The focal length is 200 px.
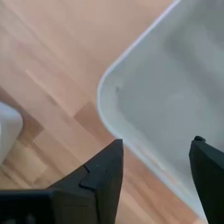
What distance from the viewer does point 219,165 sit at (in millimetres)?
70

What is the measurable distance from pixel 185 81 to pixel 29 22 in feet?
0.89

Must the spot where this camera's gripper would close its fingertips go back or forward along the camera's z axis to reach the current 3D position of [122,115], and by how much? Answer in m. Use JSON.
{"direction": "forward", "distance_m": 0.235}

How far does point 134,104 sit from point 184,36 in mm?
140

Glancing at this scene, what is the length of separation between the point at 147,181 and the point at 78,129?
150mm

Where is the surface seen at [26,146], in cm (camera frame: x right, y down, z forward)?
(-13.7, 5.6, 35.0)

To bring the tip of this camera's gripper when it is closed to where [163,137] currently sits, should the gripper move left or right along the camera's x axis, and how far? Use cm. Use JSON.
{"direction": "right", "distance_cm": 6.5}

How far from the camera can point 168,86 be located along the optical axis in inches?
13.19

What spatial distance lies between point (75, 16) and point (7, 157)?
0.25m

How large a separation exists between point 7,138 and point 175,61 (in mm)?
279

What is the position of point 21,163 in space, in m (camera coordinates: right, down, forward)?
(-0.146, 0.084, 0.351)

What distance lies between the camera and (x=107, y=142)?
347mm

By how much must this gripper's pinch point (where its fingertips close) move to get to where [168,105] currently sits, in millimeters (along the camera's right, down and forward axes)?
(73, -29, 231)

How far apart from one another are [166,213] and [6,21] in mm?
417

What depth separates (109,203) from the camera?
7.5 cm

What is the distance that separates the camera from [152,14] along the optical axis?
1.095ft

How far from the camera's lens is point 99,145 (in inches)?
13.68

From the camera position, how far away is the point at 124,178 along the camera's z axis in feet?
1.15

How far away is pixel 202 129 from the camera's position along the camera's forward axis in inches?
13.21

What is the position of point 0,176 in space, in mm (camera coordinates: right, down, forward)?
(-180, 105, 353)

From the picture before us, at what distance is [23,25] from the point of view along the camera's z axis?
1.113 feet

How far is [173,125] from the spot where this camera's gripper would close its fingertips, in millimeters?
247
